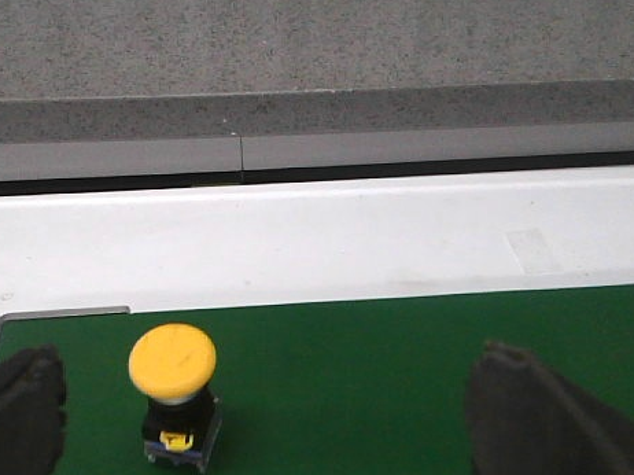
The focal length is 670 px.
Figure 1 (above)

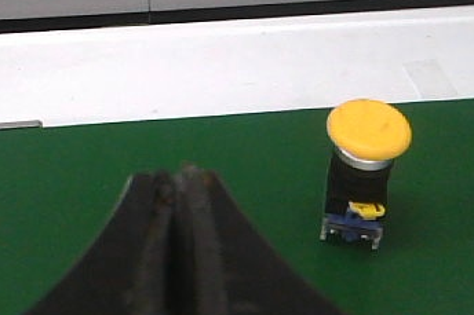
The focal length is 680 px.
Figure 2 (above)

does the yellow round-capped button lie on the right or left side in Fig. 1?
Left.
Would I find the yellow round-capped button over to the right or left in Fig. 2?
Right.
